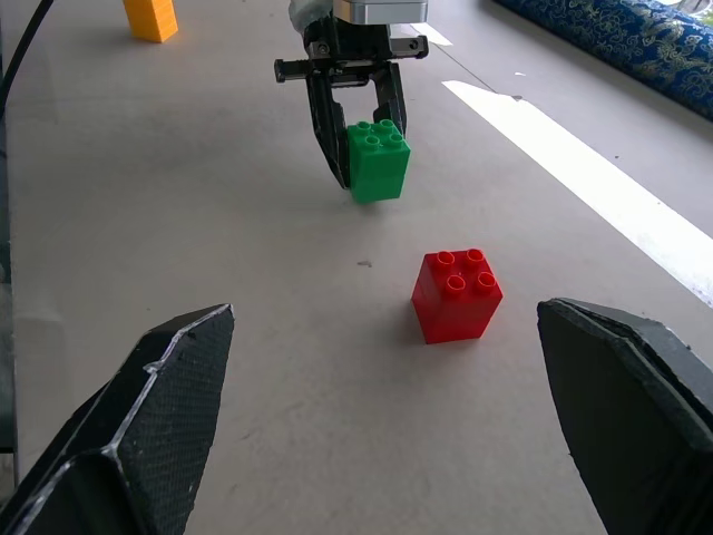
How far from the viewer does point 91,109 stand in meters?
0.335

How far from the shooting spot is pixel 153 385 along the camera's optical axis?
0.065 meters

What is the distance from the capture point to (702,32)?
41.6 centimetres

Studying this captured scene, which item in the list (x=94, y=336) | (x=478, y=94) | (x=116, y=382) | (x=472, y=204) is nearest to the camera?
(x=116, y=382)

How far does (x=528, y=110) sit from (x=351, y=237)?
0.777 ft

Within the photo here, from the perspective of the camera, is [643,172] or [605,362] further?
[643,172]

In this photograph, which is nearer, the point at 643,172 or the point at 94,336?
the point at 94,336

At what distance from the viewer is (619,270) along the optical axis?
26.7cm

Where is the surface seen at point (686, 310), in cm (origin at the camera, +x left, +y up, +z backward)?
(-19.5, -2.5, -24.9)

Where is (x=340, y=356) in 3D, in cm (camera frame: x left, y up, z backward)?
(0.5, -4.3, -21.5)

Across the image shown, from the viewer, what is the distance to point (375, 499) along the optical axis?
0.572 feet

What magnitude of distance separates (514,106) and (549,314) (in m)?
0.354

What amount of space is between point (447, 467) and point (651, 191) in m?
0.270

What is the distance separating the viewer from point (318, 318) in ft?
0.749

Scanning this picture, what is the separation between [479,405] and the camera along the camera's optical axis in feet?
0.669

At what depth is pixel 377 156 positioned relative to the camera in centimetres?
25.5

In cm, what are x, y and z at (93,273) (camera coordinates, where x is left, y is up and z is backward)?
(13.8, -0.3, -23.4)

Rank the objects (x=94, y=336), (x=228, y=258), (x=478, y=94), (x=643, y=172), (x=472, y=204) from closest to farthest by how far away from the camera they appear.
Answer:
1. (x=94, y=336)
2. (x=228, y=258)
3. (x=472, y=204)
4. (x=643, y=172)
5. (x=478, y=94)

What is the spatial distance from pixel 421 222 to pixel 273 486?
0.176 metres

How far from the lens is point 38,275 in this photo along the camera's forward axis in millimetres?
230

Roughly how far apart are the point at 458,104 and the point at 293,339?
277mm

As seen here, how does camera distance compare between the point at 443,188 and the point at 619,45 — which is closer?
the point at 443,188

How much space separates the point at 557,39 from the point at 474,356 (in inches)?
18.41
